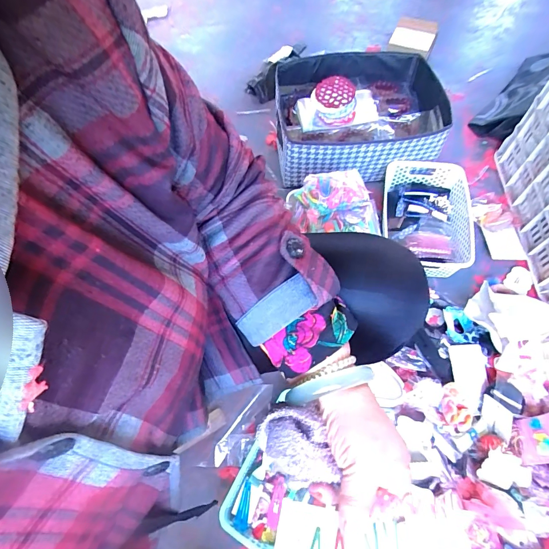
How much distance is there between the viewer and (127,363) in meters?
0.18

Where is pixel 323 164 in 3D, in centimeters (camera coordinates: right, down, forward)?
(12.6, -27.9, 84.5)

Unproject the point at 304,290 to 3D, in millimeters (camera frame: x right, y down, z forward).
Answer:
(24, 13, 271)

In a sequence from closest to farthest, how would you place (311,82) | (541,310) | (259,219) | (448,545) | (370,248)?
1. (259,219)
2. (370,248)
3. (448,545)
4. (541,310)
5. (311,82)

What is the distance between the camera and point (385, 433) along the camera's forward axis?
23.8cm

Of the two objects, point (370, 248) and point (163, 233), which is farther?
point (370, 248)

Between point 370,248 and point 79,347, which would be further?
point 370,248

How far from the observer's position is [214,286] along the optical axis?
0.31 metres

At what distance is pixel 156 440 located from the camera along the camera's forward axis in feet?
0.72

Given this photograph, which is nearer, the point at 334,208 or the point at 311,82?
the point at 334,208

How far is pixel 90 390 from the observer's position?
0.17m

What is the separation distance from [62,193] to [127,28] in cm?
7.7

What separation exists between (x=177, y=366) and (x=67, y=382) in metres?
0.07

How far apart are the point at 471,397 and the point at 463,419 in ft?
0.22

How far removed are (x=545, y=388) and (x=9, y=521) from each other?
82.8 centimetres

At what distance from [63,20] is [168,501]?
1.170ft

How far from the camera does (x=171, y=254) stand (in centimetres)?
23.4

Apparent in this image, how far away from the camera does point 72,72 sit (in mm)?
134

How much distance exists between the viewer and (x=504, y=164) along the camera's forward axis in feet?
2.95

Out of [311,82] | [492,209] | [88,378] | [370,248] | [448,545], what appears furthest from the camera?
[311,82]

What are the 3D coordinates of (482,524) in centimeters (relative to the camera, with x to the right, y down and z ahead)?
(34.4, 41.4, 55.1)

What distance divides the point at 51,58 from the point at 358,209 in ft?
2.10

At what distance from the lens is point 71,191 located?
159mm
